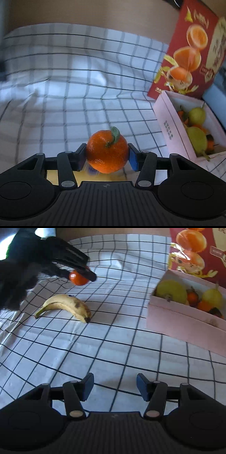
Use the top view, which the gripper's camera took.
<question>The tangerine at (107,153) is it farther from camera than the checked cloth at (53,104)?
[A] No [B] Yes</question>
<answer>A</answer>
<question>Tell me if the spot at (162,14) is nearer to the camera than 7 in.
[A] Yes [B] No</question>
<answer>B</answer>
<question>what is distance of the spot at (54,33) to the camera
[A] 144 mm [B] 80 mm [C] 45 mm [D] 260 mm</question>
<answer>D</answer>
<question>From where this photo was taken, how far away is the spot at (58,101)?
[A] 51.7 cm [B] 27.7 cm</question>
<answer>B</answer>
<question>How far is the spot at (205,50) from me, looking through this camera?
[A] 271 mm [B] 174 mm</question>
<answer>A</answer>
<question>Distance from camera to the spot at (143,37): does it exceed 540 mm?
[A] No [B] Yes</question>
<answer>A</answer>
